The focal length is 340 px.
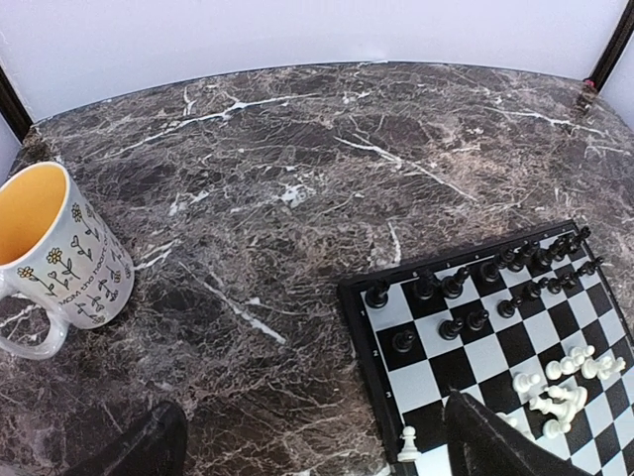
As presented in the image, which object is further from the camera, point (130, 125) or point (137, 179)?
point (130, 125)

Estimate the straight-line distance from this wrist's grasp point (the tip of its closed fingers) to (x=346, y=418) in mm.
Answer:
151

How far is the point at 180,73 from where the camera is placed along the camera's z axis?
1.494ft

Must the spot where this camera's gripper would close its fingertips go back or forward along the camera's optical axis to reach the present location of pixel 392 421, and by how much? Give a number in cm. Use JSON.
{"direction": "forward", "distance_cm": 11.3}

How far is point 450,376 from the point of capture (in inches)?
8.67

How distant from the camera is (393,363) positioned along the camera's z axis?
8.94 inches

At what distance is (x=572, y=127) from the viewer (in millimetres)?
420

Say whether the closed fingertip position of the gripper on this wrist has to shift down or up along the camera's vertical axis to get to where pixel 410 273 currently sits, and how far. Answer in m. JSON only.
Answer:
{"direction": "up", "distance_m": 0.027}

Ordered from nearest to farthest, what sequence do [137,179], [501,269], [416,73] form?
1. [501,269]
2. [137,179]
3. [416,73]

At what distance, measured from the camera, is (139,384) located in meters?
0.228

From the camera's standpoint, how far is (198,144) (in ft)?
1.194

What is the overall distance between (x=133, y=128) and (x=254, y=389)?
34.9 cm

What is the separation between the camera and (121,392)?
8.78 inches

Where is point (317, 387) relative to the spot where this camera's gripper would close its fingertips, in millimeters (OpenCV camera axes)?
(4, 54, 141)

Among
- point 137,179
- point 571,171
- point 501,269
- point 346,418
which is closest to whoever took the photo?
point 346,418

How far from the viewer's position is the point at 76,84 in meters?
0.415

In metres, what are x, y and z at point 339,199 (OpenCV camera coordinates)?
(0.029, -0.038, 0.324)

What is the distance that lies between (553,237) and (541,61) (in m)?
0.489

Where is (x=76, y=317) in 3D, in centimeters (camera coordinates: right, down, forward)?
(-18.0, 6.1, 21.7)

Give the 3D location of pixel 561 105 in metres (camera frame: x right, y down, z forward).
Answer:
(0.445, -0.235, 0.452)

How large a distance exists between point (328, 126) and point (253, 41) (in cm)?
20.0

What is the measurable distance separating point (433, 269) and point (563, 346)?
14.1 cm

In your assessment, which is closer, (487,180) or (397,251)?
(397,251)

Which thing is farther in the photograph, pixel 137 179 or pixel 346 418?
pixel 137 179

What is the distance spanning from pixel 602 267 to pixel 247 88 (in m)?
0.498

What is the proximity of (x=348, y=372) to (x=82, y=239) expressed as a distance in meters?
0.210

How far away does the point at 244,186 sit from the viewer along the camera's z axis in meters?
0.331
